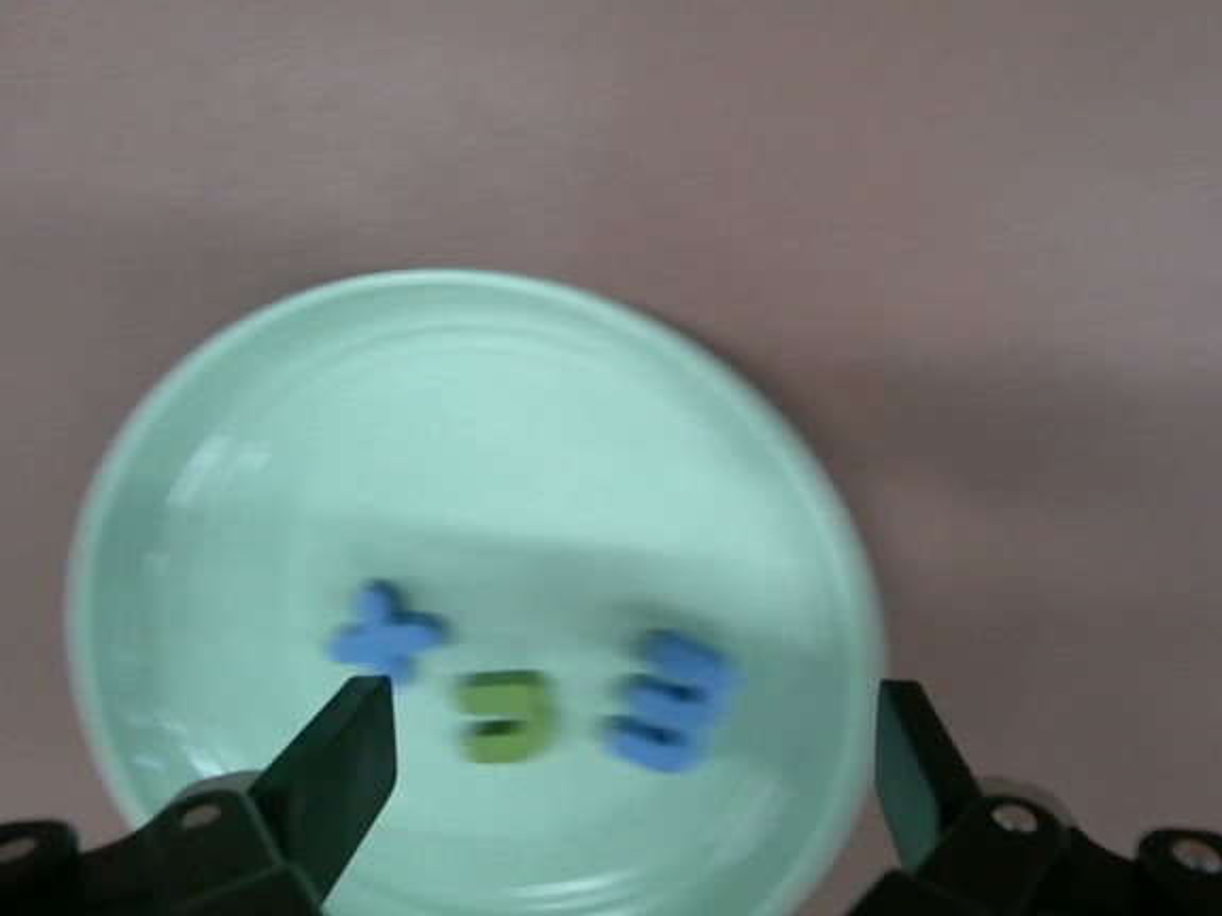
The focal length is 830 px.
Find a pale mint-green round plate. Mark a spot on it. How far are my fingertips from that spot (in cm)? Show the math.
Where the fingertips would meet: at (635, 726), depth: about 16.4 cm
Pale mint-green round plate: at (502, 447), depth: about 21.5 cm
Ahead = object depth - fingertip depth = 21.5 - 16.4 = 5.1 cm
Right of the fingertips: about -3.8 cm
Down from the fingertips: about -5.4 cm
Total distance = sqrt(ahead^2 + right^2 + down^2) = sqrt(5.1^2 + (-3.8)^2 + (-5.4)^2) = 8.3 cm
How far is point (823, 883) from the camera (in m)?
0.24
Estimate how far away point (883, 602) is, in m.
0.22
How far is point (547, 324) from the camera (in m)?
0.20
